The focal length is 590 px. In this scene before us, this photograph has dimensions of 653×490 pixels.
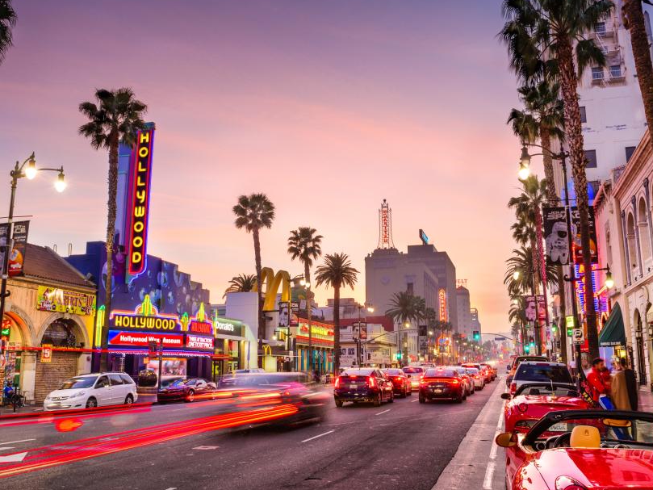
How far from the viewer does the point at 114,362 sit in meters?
39.1

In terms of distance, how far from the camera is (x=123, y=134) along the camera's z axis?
36.5 m

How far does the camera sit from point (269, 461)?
1138 cm

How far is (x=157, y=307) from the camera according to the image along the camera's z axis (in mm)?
43008

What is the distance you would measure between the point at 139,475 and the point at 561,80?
21.0 metres

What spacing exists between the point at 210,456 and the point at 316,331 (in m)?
62.8

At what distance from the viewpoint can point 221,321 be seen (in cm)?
5206

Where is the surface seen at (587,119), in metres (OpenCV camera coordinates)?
(26.99, -12.96, 62.07)

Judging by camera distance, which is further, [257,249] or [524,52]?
[257,249]

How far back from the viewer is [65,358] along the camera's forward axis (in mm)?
34592

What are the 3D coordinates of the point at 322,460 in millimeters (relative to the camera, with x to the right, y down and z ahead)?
(-84, 4223, 11550)

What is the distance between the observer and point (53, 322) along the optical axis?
3405cm

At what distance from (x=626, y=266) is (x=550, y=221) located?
12366 millimetres

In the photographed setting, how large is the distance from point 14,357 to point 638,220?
32.5 metres

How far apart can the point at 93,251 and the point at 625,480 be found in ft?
132

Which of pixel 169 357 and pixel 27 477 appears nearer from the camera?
pixel 27 477

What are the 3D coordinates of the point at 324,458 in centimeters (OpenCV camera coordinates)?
(-5, 426, 1174)

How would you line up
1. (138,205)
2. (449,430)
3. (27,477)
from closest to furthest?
(27,477) < (449,430) < (138,205)

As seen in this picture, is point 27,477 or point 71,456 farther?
point 71,456

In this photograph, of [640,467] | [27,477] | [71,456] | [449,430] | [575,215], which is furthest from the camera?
[575,215]

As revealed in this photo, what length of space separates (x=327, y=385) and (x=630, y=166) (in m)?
31.4

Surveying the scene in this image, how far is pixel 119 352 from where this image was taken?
127 feet

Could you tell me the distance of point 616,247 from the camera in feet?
115
